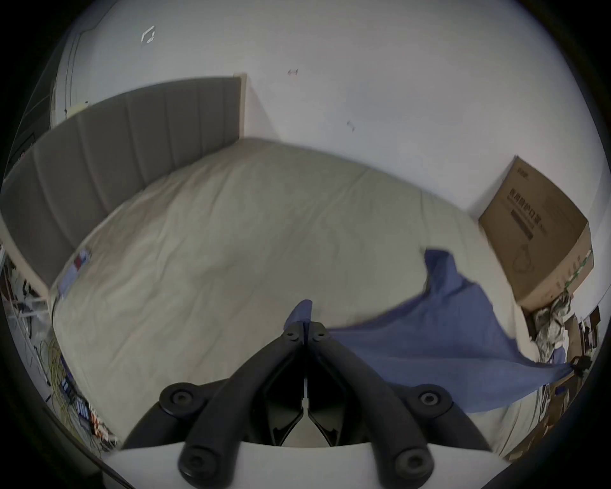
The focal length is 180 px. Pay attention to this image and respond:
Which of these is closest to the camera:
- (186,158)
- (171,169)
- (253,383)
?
(253,383)

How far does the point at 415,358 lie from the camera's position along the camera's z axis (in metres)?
0.221

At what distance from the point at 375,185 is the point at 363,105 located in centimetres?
40.2

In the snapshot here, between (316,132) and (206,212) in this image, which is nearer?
(206,212)

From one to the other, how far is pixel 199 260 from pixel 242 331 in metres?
0.156

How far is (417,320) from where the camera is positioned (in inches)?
10.99

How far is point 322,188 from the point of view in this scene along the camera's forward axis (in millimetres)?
541

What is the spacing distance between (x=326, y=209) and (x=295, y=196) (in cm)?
9.5

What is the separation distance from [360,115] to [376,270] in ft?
2.414

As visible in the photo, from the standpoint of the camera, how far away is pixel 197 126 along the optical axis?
540mm

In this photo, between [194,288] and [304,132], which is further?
[304,132]

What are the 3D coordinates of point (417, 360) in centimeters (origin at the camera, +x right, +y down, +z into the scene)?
(18.3, 18.9, 21.7)

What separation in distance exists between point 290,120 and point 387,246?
0.791m

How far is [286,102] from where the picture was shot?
0.716 m

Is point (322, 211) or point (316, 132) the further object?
point (316, 132)

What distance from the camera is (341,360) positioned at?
0.067 m

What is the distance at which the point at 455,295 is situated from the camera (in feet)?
1.033

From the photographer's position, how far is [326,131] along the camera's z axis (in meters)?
0.776

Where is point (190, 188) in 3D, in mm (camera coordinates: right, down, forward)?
(-340, -166, 446)

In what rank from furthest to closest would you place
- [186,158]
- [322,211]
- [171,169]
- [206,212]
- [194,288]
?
[186,158] → [171,169] → [322,211] → [206,212] → [194,288]

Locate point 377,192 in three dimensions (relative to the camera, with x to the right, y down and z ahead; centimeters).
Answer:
(25.9, -19.2, 60.5)

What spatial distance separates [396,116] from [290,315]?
89.3cm

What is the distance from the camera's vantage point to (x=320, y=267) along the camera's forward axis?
1.092 ft
